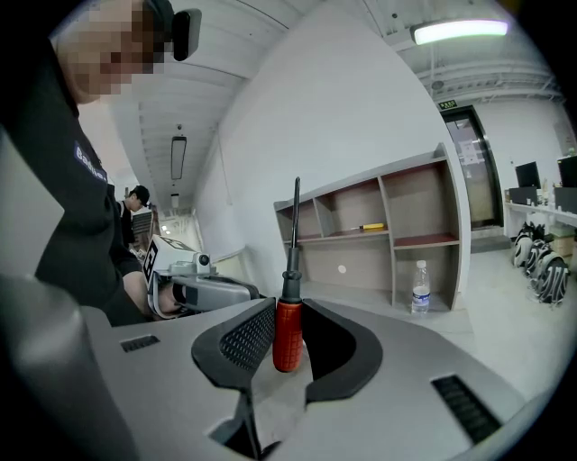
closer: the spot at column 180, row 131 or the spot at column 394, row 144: spot at column 394, row 144
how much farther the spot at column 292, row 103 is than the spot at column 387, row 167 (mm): 241
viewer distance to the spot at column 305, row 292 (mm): 801
